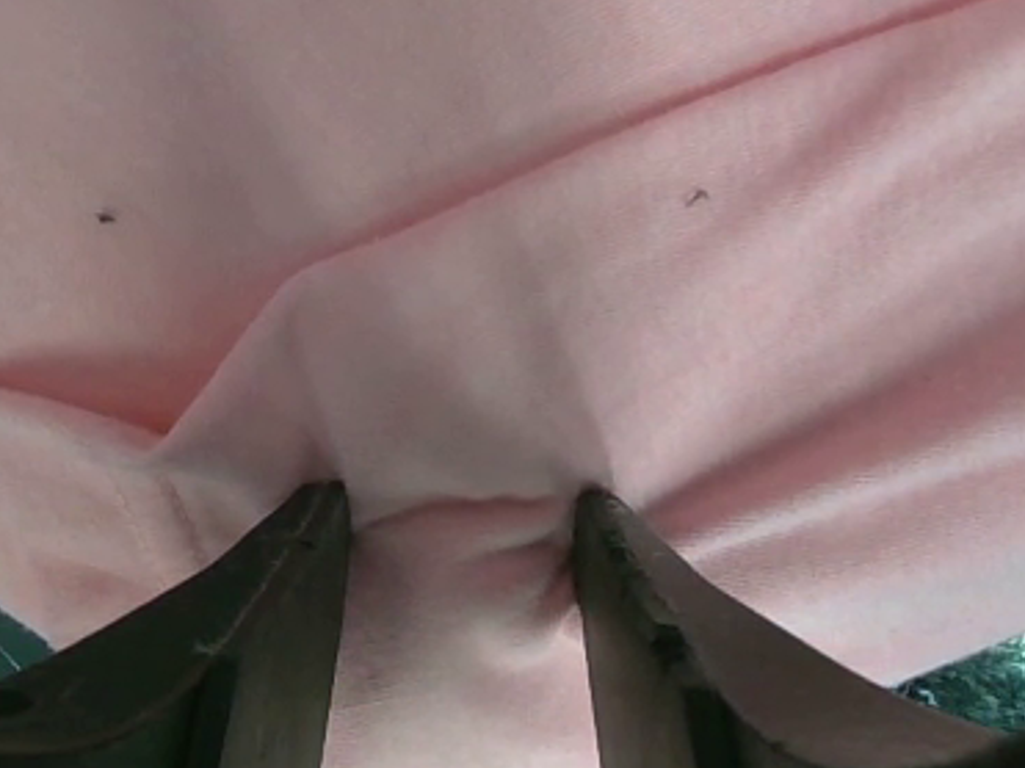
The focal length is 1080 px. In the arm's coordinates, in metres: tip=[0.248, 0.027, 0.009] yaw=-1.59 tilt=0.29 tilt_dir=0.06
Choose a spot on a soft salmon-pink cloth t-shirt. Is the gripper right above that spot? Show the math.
Soft salmon-pink cloth t-shirt: at (794, 131)
Where the gripper would land: (457, 522)
Error right in the image ≈ 0.036 m
Error up in the image ≈ 0.059 m
Image right, in the arm's axes = (cos(yaw), sin(yaw)) = (cos(-1.59), sin(-1.59)) = (-0.019, -1.000)
Image up, in the arm's axes = (-sin(yaw), cos(yaw)) = (1.000, -0.019)
Move = error right × image right + error up × image up = 0.036 × (-0.019, -1.000) + 0.059 × (1.000, -0.019) = (0.058, -0.037) m
Goal = tip + move = (0.248, 0.027) + (0.058, -0.037) = (0.306, -0.010) m
Distance to move = √(0.058² + (-0.037)²) = 0.069 m
Lined up (within 0.02 m)? 0.069 ≥ 0.02, so no
